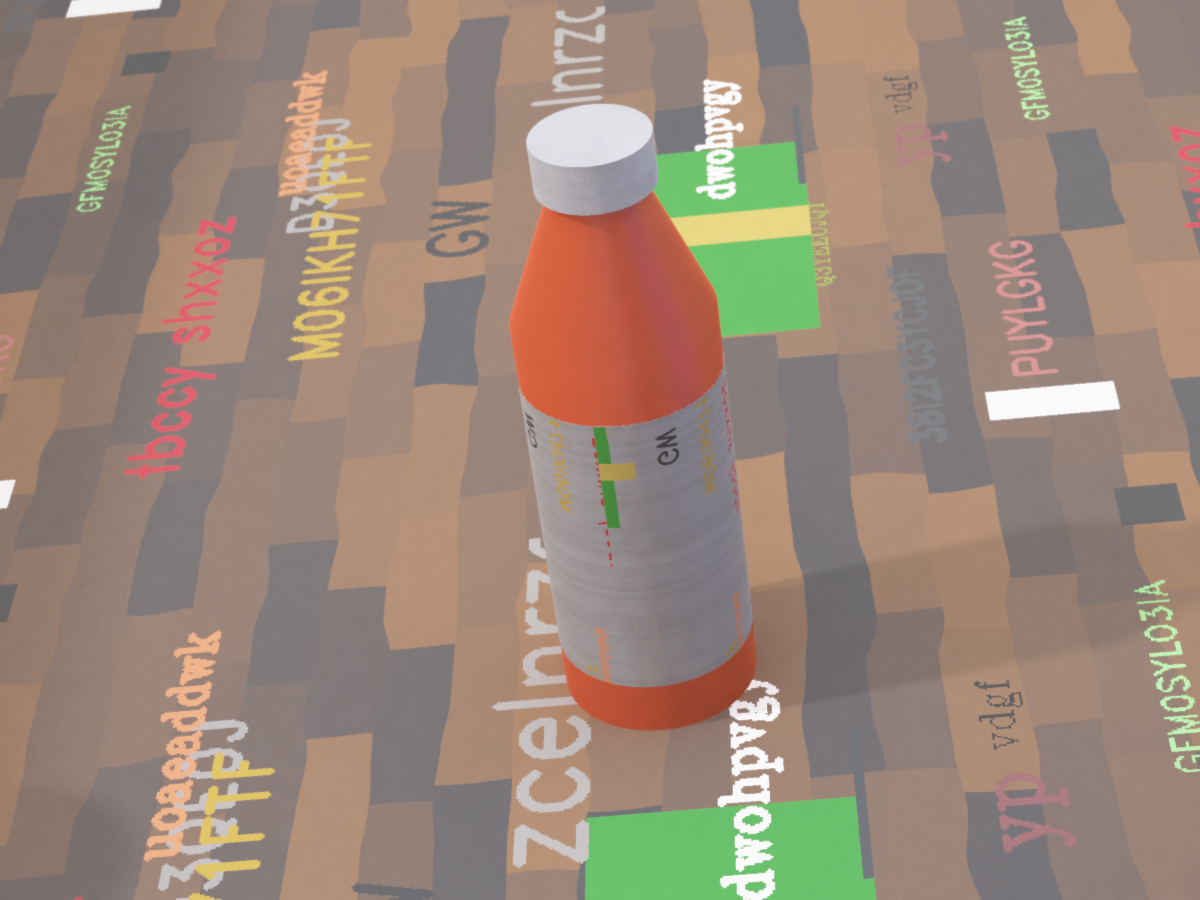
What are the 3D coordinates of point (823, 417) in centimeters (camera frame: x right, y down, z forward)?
(6.7, -1.0, 84.6)

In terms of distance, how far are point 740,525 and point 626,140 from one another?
11.7cm

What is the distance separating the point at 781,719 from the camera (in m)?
0.737

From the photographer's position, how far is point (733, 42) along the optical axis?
1049 mm

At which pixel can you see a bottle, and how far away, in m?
[629, 433], 0.684 m

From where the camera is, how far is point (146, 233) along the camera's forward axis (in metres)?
0.984

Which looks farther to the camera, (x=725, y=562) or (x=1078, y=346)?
(x=1078, y=346)

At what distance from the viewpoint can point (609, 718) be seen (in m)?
0.742

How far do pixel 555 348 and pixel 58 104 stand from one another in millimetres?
453

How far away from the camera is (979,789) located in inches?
27.84

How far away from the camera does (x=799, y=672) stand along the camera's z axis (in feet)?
2.467

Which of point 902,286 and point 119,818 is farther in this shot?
point 902,286

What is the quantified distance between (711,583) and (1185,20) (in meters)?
0.401

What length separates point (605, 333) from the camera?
0.672 metres

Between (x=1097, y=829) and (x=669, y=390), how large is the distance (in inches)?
5.91

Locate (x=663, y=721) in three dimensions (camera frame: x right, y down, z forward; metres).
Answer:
(0.017, 0.071, 0.738)

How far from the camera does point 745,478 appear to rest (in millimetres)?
826
